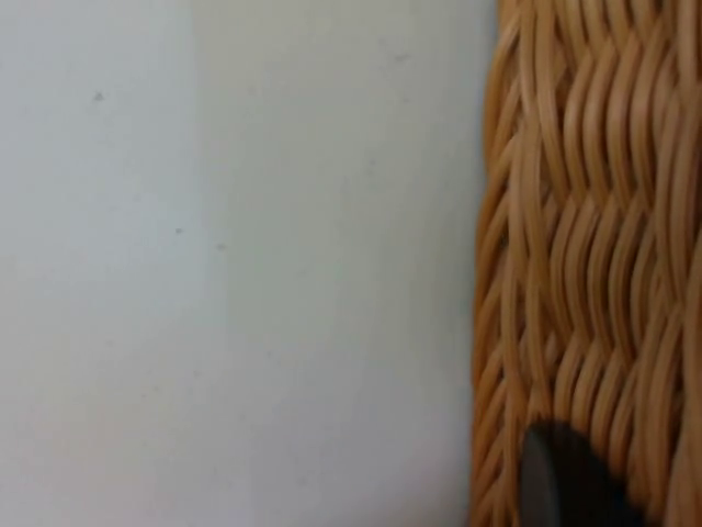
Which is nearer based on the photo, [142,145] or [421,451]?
[142,145]

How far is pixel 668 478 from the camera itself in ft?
0.318

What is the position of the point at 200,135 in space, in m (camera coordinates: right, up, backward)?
(-0.028, 0.025, -0.123)

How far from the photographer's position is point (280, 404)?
13.6cm

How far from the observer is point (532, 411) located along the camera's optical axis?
12.1cm

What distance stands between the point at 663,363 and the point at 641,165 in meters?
0.029

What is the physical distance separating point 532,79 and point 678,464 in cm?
6.7

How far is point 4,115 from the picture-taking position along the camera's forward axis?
4.19 inches

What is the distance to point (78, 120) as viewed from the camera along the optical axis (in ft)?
0.365

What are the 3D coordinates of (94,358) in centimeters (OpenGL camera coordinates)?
(-4.5, -1.4, -11.6)

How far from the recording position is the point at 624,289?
10.7 cm

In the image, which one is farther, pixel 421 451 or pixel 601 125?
pixel 421 451

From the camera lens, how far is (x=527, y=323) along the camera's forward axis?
0.405ft

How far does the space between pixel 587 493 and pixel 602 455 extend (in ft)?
0.072

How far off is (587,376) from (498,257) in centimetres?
2.9

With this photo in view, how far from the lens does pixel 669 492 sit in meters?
0.093

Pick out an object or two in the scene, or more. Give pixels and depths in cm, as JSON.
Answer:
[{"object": "basket", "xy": [592, 220], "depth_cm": 11.1}]
